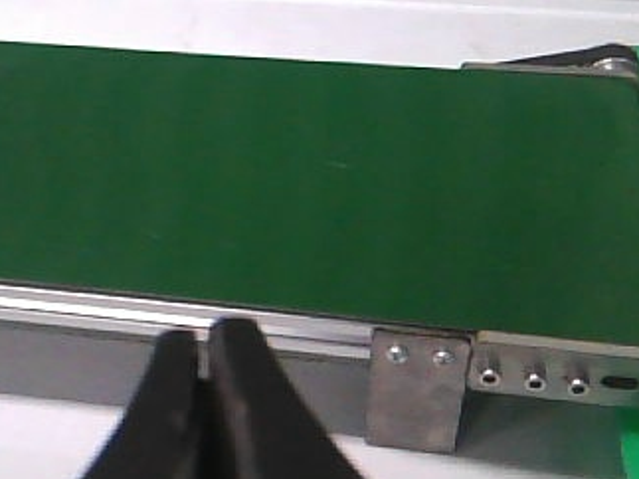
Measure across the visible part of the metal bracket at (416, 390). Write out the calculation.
True span ≈ 3.3 cm
Endpoints: (369, 386), (464, 394)
Apparent span = √((464 - 369)² + (394 - 386)²) = 95 px
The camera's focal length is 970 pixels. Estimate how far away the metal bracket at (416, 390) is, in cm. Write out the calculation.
Depth = focal length × true span / apparent span = 970 × 3.3 / 95 = 33.7 cm
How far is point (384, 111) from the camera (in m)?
0.426
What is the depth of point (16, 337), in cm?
43.3
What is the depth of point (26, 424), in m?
0.402
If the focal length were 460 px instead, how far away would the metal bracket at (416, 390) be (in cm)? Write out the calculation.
Depth = focal length × true span / apparent span = 460 × 3.3 / 95 = 16.0 cm
